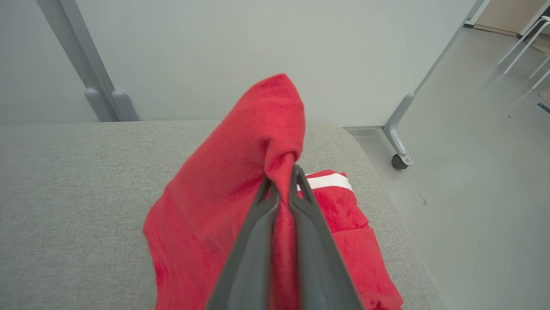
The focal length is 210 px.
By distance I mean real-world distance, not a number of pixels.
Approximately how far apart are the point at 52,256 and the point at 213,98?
19.79 inches

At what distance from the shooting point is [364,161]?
369 millimetres

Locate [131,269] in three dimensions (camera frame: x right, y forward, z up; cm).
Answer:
(-14.0, 20.6, -11.2)

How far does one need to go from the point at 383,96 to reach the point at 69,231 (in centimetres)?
86.3

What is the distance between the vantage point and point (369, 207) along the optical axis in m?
0.298

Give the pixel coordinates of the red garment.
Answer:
(224, 194)

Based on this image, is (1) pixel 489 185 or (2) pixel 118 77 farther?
(1) pixel 489 185

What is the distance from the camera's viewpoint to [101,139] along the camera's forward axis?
311 mm

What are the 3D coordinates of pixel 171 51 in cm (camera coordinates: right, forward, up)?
(-24.9, 50.9, 24.9)

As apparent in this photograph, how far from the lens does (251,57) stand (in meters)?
0.557

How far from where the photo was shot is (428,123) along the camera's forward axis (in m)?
1.083

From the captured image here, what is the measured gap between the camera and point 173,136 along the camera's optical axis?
33.4 cm

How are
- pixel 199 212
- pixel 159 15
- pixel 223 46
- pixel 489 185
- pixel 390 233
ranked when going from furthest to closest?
pixel 489 185, pixel 223 46, pixel 159 15, pixel 390 233, pixel 199 212

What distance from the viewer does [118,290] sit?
194 mm

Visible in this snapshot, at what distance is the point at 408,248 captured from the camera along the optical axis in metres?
0.267

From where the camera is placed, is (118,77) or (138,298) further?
(118,77)

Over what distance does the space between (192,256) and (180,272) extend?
0.023 metres

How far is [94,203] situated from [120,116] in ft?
1.562
